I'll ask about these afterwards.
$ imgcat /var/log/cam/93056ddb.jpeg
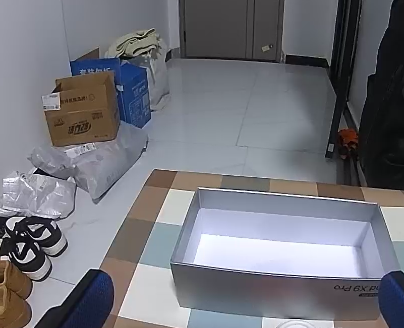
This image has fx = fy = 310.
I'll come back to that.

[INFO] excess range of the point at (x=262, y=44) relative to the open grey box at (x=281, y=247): 2.07 meters
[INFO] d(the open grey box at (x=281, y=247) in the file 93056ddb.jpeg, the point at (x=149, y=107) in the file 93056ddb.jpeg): 1.33 meters
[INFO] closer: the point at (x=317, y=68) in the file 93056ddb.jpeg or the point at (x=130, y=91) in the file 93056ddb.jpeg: The point at (x=130, y=91) in the file 93056ddb.jpeg
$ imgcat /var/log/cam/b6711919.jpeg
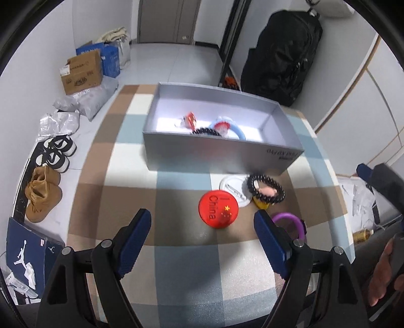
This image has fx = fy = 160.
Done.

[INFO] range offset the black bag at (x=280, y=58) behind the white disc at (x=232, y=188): 0.16 meters
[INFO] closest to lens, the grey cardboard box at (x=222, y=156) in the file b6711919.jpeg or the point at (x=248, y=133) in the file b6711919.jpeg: The grey cardboard box at (x=222, y=156) in the file b6711919.jpeg
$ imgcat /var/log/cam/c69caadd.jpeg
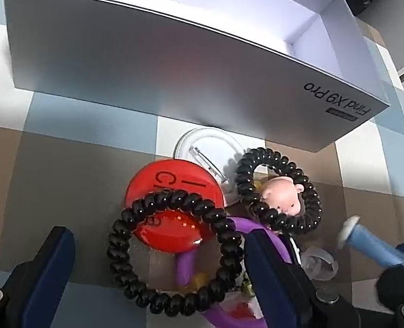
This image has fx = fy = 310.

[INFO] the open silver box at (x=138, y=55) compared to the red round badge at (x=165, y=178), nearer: The open silver box
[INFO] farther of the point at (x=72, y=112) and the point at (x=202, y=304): The point at (x=72, y=112)
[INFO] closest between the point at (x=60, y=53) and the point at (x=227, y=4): The point at (x=60, y=53)
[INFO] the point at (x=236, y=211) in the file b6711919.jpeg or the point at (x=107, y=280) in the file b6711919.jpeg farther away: The point at (x=236, y=211) in the file b6711919.jpeg
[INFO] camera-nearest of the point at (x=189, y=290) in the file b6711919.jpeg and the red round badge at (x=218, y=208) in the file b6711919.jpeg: The point at (x=189, y=290) in the file b6711919.jpeg
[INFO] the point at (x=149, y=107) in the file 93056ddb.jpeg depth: 1.54 meters
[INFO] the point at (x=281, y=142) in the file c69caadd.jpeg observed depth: 0.18 meters
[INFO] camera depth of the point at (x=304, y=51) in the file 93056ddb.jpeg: 2.32 meters
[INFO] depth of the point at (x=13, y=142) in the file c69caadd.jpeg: 0.12 meters
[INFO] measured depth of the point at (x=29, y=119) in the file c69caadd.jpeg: 0.13 meters
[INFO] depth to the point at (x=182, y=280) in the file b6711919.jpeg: 0.12 meters
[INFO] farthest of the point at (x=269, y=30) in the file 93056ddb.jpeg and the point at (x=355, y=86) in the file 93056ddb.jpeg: The point at (x=269, y=30) in the file 93056ddb.jpeg
